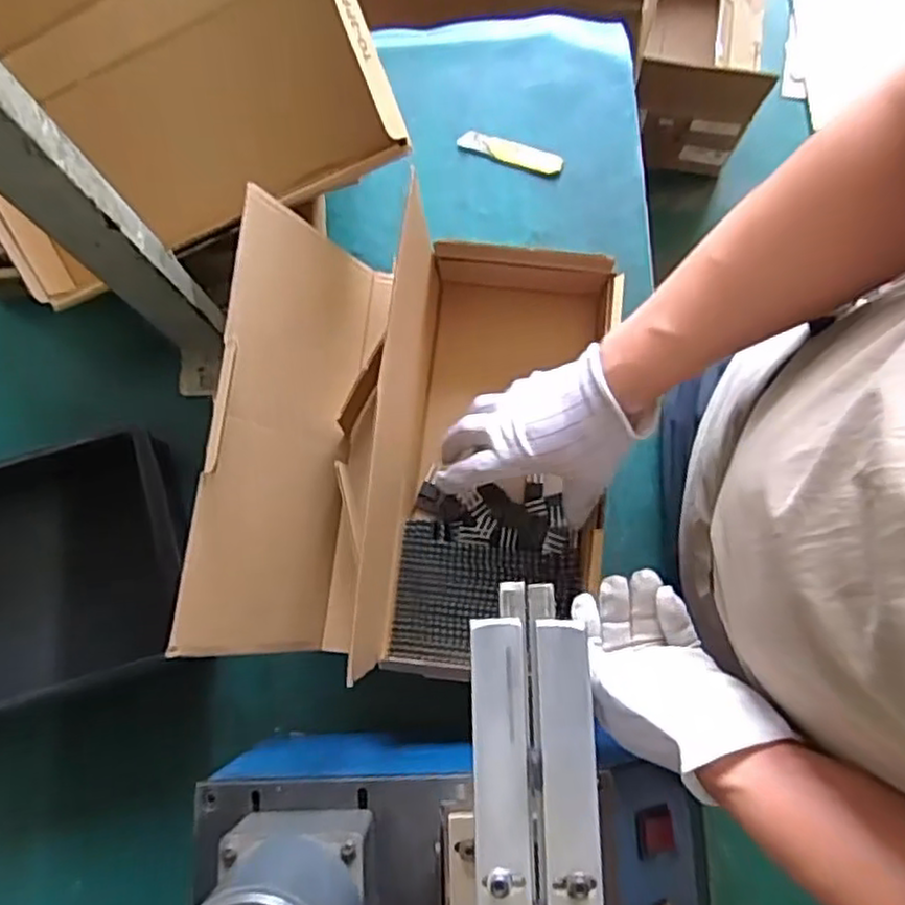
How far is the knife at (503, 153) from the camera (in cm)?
73.9
